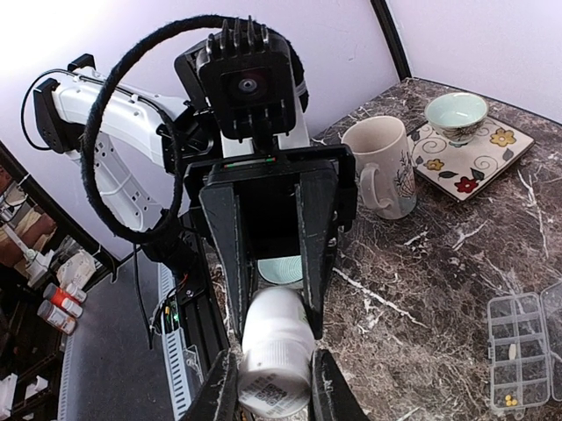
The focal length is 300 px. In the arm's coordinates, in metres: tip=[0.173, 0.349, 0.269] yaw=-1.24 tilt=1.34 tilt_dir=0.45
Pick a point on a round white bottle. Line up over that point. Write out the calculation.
Round white bottle: pixel (277, 341)
Spot straight below the gripper: (274, 363)
Error right in the picture ~ 0.006 m
Error up in the picture ~ 0.004 m
Picture right, in the arm's axes = (cos(yaw), sin(yaw)) = (cos(-1.24), sin(-1.24)) = (0.325, -0.946)
Picture up, in the arm's axes = (-sin(yaw), cos(yaw)) = (0.946, 0.325)
Move = error right * picture right + error up * picture up = 0.006 * (0.325, -0.946) + 0.004 * (0.946, 0.325) = (0.006, -0.004) m
Goal = tip + move = (0.173, 0.349) + (0.006, -0.004) = (0.179, 0.345) m
Length of the move = sqrt(0.006**2 + (-0.004)**2) = 0.007 m
Lined up to begin with (within 0.02 m)? 0.007 < 0.02, so yes
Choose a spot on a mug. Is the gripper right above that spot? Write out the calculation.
Mug: pixel (391, 170)
Spot straight below the gripper: (274, 363)
Error right in the picture ~ 0.090 m
Error up in the picture ~ 0.281 m
Picture right, in the arm's axes = (cos(yaw), sin(yaw)) = (cos(-1.24), sin(-1.24)) = (0.325, -0.946)
Picture up, in the arm's axes = (-sin(yaw), cos(yaw)) = (0.946, 0.325)
Move = error right * picture right + error up * picture up = 0.090 * (0.325, -0.946) + 0.281 * (0.946, 0.325) = (0.295, 0.006) m
Goal = tip + move = (0.173, 0.349) + (0.295, 0.006) = (0.468, 0.355) m
Length of the move = sqrt(0.295**2 + 0.006**2) = 0.295 m
Lined up (within 0.02 m)? 0.295 >= 0.02, so no
